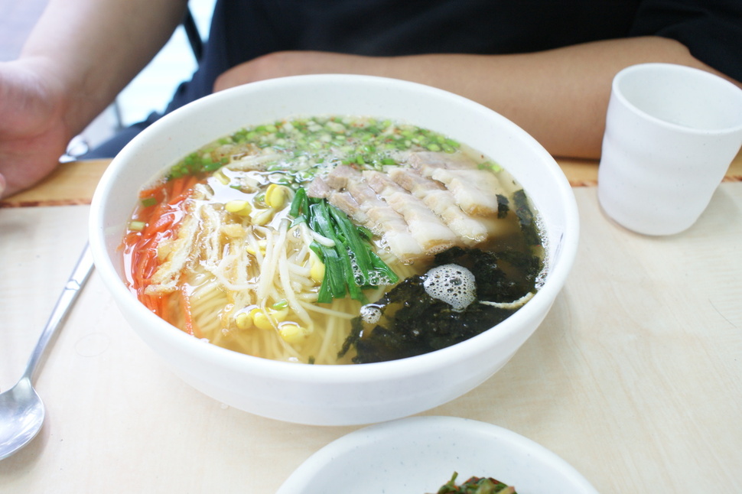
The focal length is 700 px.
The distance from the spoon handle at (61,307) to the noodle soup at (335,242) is 13 centimeters.
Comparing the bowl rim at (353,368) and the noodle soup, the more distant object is the noodle soup.
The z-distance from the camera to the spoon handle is 33 centimeters.
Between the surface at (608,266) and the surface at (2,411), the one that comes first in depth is the surface at (2,411).
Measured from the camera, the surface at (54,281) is 35 centimeters away.
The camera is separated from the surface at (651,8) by 47 centimeters.
